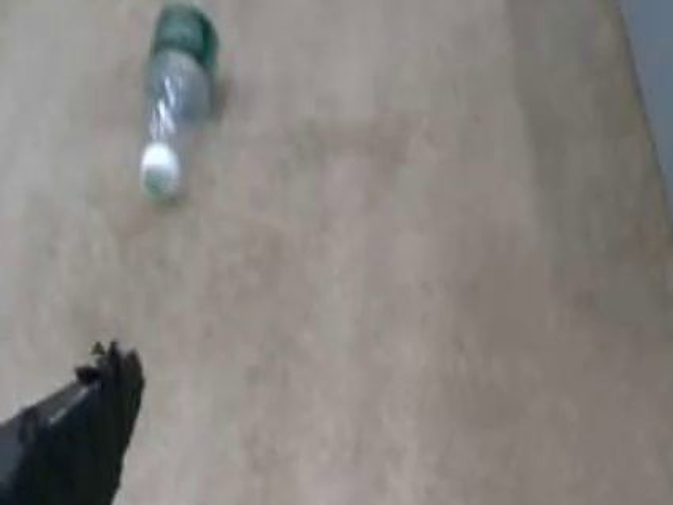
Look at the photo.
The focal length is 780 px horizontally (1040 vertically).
Seen from the camera, point (425, 200) lies at a depth of 64.9 centimeters.
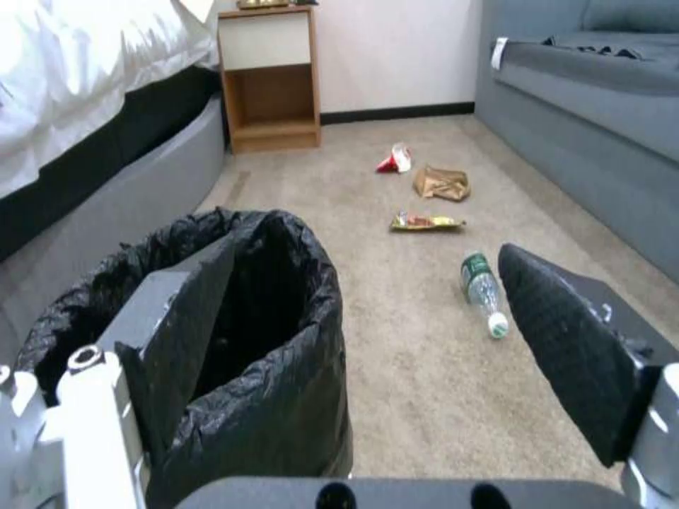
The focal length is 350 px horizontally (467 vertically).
Seen from the camera, point (660, 404) lies at a depth of 7.5 centimeters.
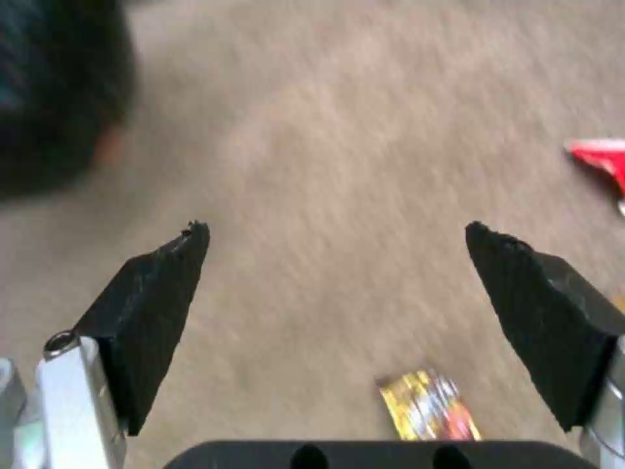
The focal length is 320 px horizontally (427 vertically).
Seen from the camera, point (69, 212) lies at a depth of 41.9 centimeters.
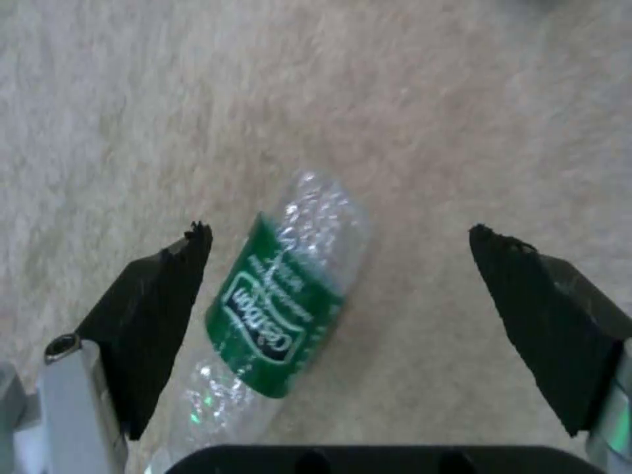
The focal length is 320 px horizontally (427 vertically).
Seen from the camera, the bottle at (283, 295) lies at a depth of 15.3 centimeters.
